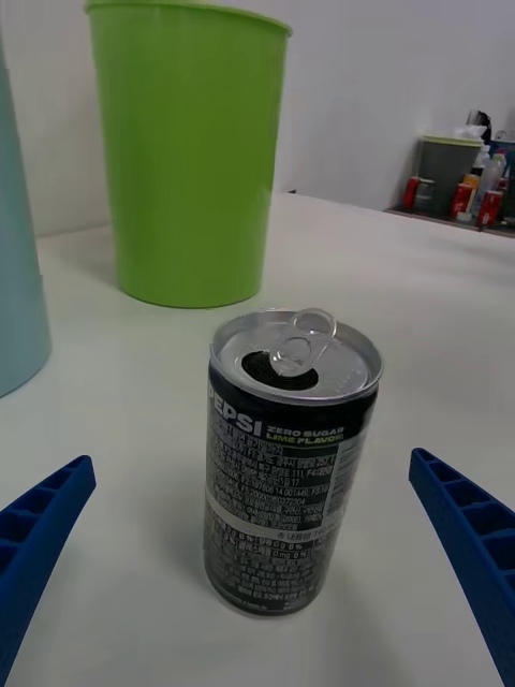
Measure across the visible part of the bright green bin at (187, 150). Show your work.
Physical size: about 14.3 cm
Edges: (105, 154), (275, 154)
Size in pixels = 275 - 105 = 170 px
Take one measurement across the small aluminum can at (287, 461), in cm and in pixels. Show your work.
Physical size: about 4.8 cm
Edges: (206, 458), (358, 464)
Size in pixels = sqrt((358 - 206)^2 + (464 - 458)^2) = 152 px
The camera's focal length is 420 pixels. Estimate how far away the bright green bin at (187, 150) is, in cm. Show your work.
Depth = focal length * physical size / size in pixels = 420 * 14.3 / 170 = 35.3 cm
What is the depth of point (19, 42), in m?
0.443
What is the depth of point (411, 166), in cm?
146.3
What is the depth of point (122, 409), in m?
0.258
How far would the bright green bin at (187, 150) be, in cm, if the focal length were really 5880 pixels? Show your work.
Depth = focal length * physical size / size in pixels = 5880 * 14.3 / 170 = 494.6 cm
